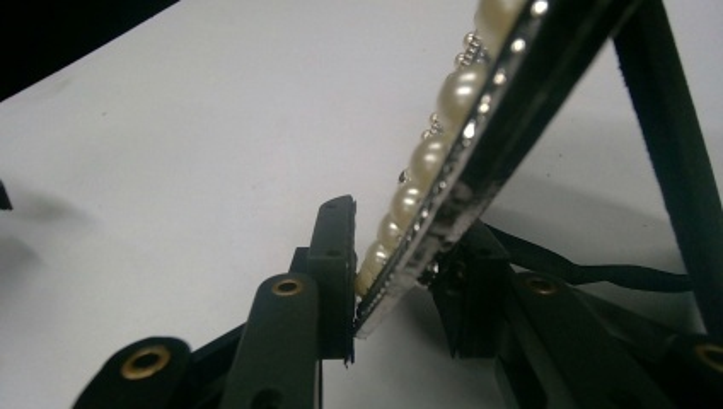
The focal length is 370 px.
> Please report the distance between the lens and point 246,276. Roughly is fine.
17 cm
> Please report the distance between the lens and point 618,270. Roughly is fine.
14 cm
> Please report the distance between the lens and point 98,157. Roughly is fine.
26 cm
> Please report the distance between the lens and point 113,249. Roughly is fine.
19 cm
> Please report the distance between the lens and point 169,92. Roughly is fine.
30 cm
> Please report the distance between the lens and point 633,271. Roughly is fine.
13 cm
